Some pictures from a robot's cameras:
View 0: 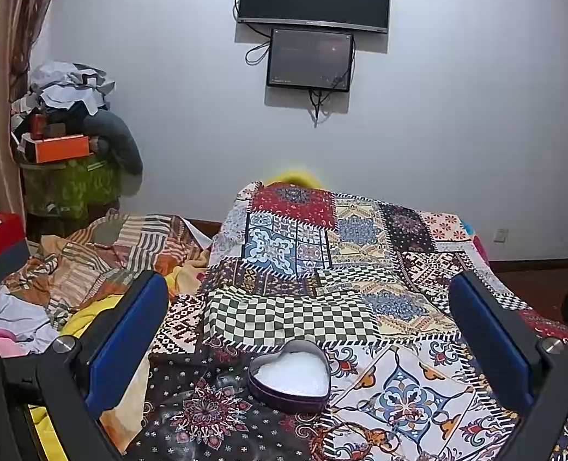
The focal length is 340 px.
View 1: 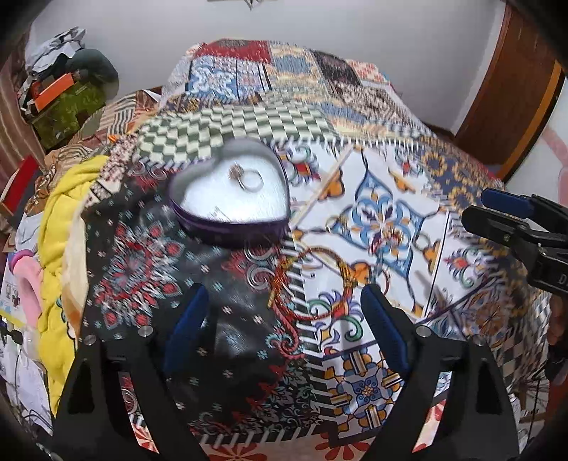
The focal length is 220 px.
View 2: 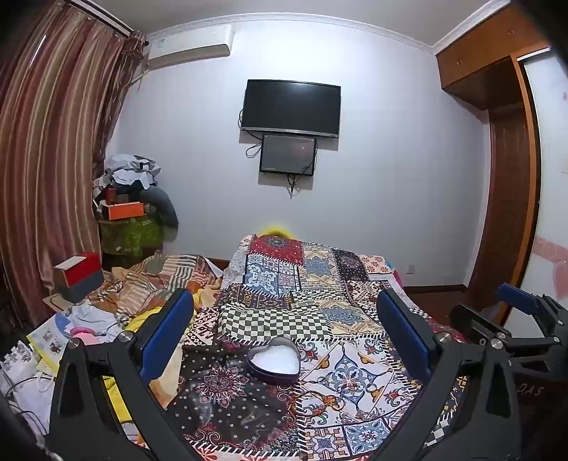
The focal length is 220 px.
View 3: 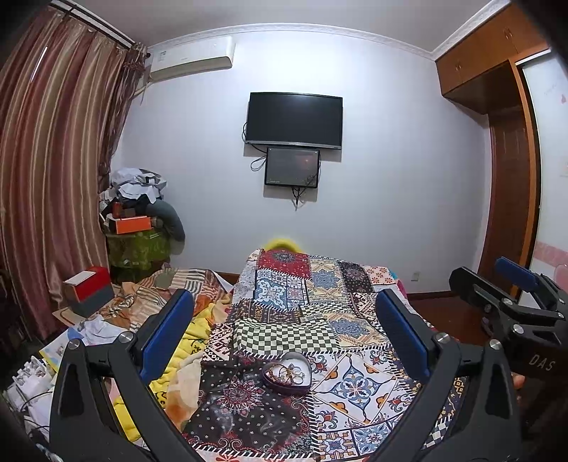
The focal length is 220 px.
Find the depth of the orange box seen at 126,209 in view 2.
123.9 cm

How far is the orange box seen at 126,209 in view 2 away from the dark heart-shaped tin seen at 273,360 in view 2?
146.0 cm

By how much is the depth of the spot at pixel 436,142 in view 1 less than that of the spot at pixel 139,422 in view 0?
4.8 cm

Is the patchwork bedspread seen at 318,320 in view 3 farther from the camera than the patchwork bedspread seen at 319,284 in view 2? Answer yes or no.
No

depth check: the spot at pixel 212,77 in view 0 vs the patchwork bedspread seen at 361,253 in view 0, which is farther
The spot at pixel 212,77 in view 0

